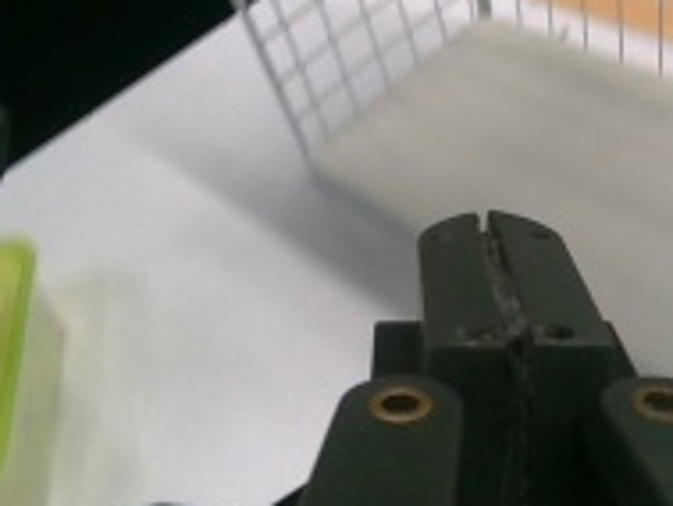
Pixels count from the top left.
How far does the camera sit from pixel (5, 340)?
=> 36.1 centimeters
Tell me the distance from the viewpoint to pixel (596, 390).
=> 7.9 centimeters
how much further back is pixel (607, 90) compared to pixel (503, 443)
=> 31.5 centimeters
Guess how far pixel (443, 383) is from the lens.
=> 8.2 centimeters
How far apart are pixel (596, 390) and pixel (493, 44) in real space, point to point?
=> 40.6 centimeters
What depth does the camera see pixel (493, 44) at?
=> 45.4 centimeters
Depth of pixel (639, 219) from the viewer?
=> 33.6 centimeters
